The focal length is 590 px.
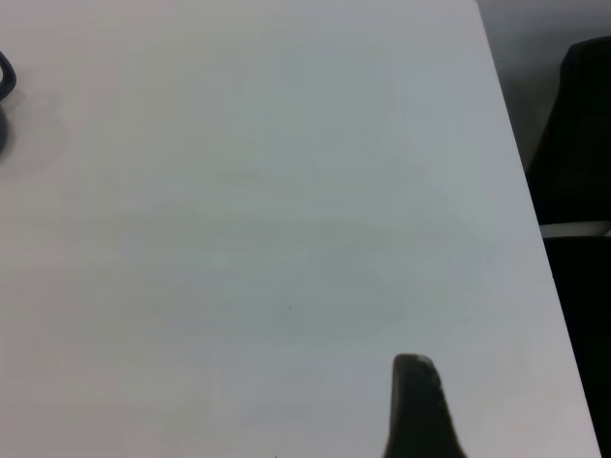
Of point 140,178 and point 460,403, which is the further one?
point 140,178

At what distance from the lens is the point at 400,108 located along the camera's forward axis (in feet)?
2.043

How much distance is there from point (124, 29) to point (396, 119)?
31.5 cm

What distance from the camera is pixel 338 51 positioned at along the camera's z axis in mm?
661

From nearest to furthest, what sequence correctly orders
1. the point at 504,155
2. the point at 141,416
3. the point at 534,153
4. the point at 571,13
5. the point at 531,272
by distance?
the point at 141,416 → the point at 531,272 → the point at 504,155 → the point at 571,13 → the point at 534,153

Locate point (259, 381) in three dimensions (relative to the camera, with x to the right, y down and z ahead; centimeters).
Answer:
(-3.7, 12.0, 46.2)

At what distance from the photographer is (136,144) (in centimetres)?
57.5

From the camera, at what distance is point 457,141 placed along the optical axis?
60.5cm

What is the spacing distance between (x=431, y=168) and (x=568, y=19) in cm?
42.8

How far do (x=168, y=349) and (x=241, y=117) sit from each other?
0.252 meters

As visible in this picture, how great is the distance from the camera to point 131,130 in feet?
1.914

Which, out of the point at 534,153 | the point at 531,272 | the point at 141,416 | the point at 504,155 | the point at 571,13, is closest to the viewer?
the point at 141,416

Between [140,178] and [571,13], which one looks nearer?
[140,178]

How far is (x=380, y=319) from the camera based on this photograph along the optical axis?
497 millimetres

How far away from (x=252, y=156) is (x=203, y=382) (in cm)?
22.7

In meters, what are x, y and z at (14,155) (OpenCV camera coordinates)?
(-0.274, -0.069, 0.558)

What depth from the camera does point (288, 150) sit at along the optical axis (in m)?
0.584

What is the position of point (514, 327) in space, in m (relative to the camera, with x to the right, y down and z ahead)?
(0.176, 0.084, 0.501)

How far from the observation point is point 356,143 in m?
0.594

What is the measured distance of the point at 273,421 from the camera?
447 mm

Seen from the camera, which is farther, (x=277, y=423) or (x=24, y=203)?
(x=24, y=203)

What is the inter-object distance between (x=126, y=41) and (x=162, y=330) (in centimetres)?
34.2

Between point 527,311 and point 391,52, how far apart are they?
324 mm
